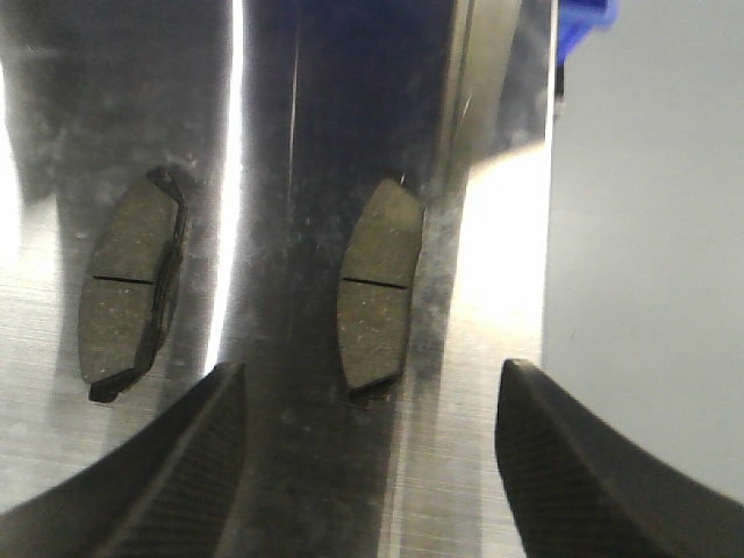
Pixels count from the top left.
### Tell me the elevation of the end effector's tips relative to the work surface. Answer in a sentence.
I'd estimate 15.1 cm.

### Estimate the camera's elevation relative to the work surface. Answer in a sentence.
It's 27.5 cm up.

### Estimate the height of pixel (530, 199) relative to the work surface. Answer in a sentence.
It's 0.0 cm up.

